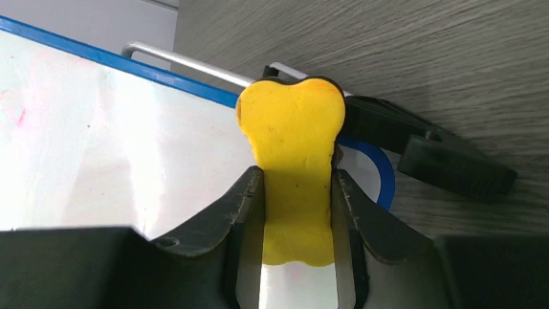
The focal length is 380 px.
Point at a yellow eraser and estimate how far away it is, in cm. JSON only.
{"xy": [292, 122], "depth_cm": 12.8}
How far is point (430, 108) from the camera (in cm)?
15.8
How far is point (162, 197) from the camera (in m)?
0.158
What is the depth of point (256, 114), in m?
0.128
